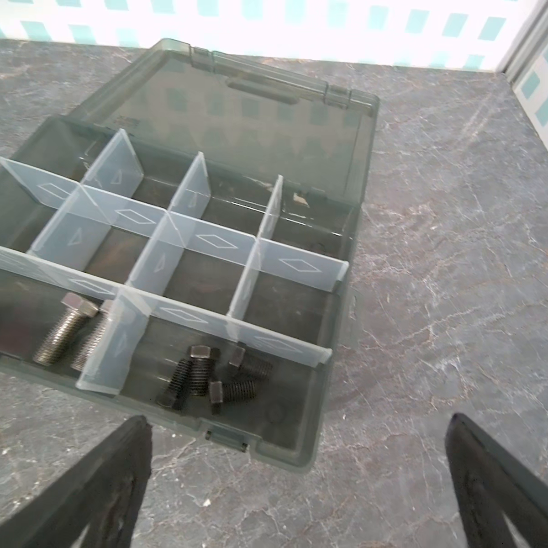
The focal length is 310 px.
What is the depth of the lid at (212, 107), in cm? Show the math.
Actual span: about 30.4 cm
Edges: (113, 79), (369, 151)
Apparent span = sqrt((369 - 113)^2 + (151 - 79)^2) = 266 px
Distance = focal length * actual span / apparent span = 310 * 30.4 / 266 = 35.4 cm
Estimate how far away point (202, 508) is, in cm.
20.4
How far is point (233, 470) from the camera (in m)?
0.216
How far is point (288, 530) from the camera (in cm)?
20.4
